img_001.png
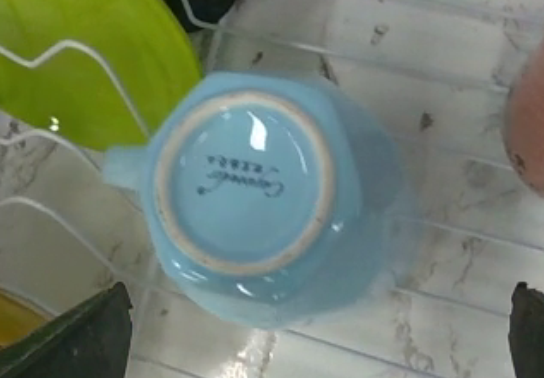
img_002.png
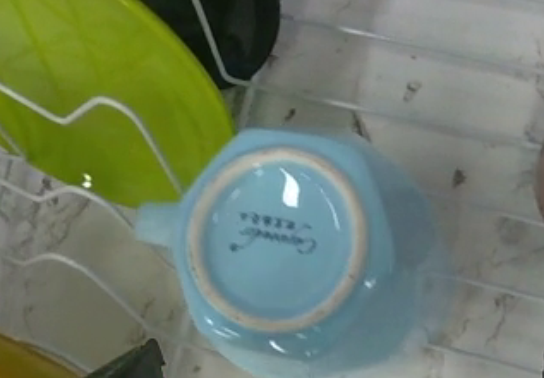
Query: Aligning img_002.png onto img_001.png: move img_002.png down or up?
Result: up
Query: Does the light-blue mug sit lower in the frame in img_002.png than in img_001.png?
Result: yes
